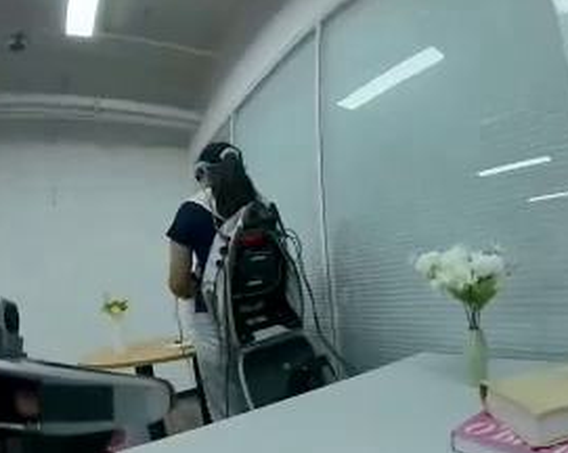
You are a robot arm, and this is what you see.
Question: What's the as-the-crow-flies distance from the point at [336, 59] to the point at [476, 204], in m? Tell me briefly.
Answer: About 1.1 m, straight-line.

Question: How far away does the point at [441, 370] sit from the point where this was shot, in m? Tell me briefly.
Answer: 0.7 m.

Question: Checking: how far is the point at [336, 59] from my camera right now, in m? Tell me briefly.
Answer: About 1.5 m from the camera.

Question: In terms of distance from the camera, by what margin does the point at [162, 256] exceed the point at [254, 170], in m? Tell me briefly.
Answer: Something like 1.3 m.

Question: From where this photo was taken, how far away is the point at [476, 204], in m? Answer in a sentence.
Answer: The depth is 0.8 m.

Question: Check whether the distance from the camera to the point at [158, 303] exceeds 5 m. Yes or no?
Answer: No.

